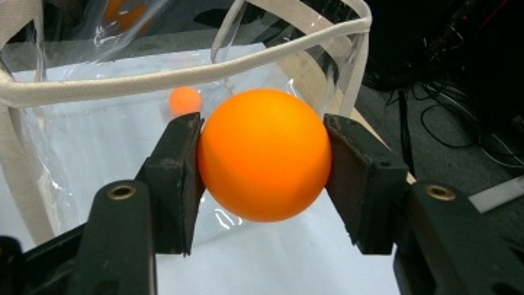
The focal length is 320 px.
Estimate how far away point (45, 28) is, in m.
0.284
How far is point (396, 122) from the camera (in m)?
1.463
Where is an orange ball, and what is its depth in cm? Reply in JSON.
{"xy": [186, 99], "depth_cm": 37.9}
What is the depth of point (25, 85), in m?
0.113
